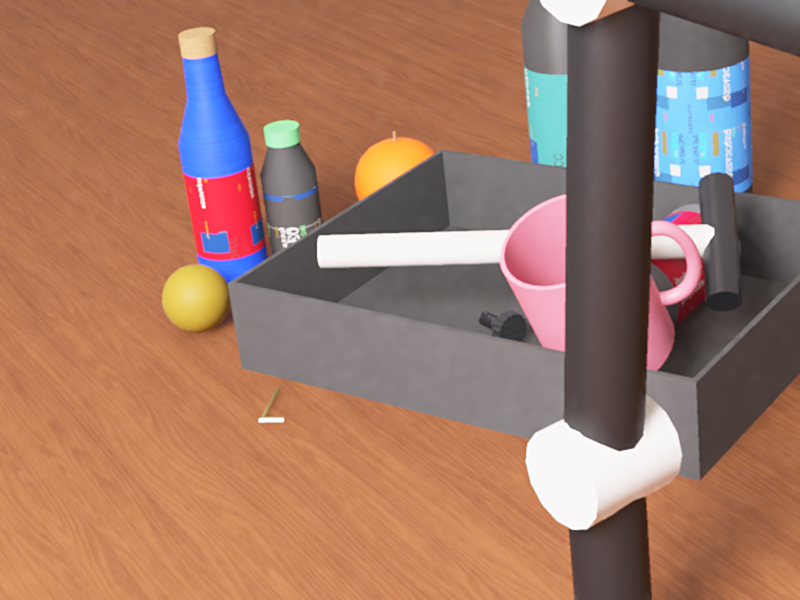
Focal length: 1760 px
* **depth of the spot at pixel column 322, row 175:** 1.76 m.
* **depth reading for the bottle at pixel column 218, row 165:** 1.46 m.
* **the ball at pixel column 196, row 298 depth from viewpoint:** 1.43 m.
